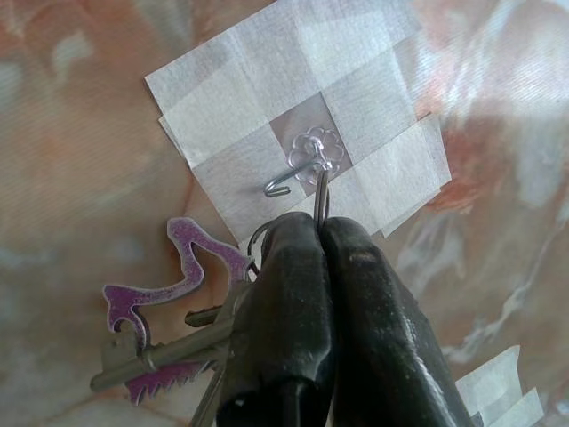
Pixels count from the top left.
1. Depth estimate for the purple shoe-shaped charm seen at (175, 288), please.
[A] 136 millimeters [B] 214 millimeters
A
2. Please estimate how far the spot at (479, 377) lies from the purple shoe-shaped charm seen at (175, 288).
[A] 408 millimeters [B] 194 millimeters
B
3. How much distance separates the camera from the spot at (93, 307)?
[A] 66 millimeters [B] 261 millimeters [C] 33 millimeters [D] 131 millimeters
D
